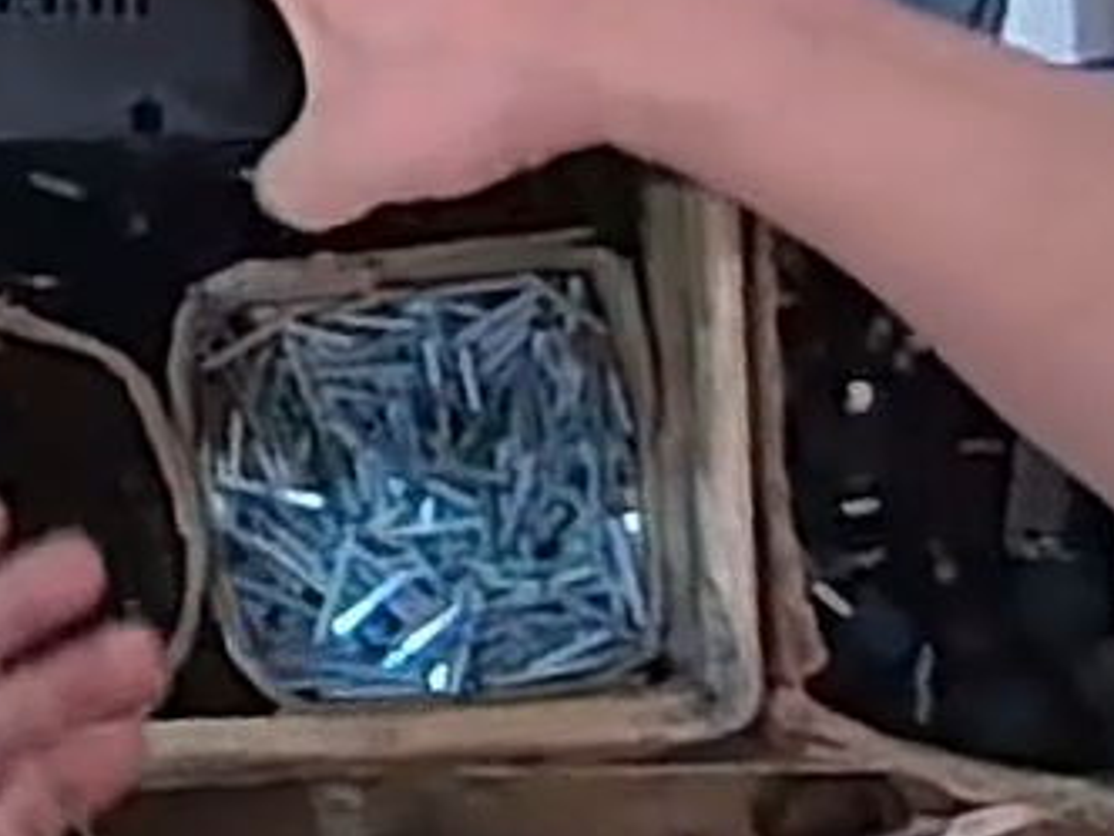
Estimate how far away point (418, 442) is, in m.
0.814
